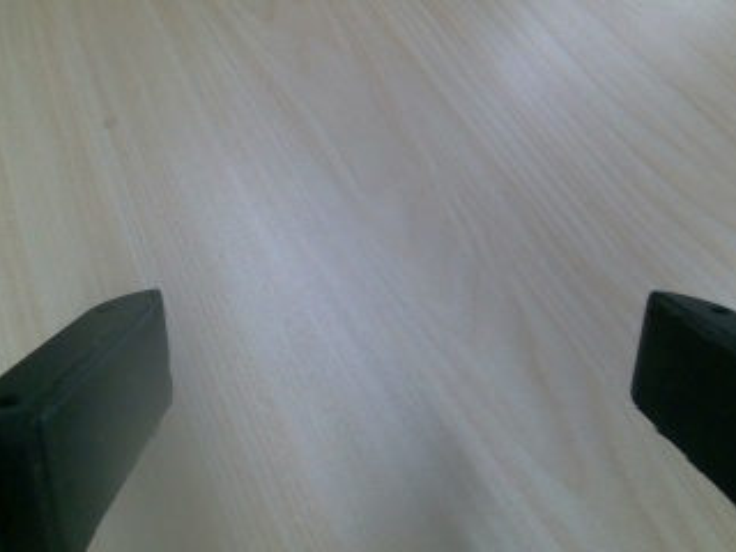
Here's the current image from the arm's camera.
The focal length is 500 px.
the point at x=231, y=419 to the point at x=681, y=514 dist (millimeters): 142
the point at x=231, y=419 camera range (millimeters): 155
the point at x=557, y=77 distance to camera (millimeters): 243
